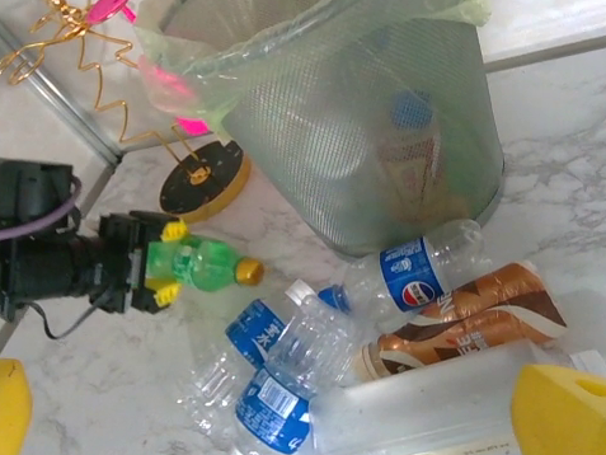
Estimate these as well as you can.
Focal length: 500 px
Query: Seen from the camera, which direction should I sweep my arm to get from the yellow cap near <249, 273> over to the blue-capped bottle near <383, 290>: left or right?
(A) left (B) right
Result: (B)
Query: To pan the camera from the blue-capped bottle near <383, 290> toward the yellow cap near <249, 273>, which way should it not turn, left or right?
(A) right (B) left
Result: (A)
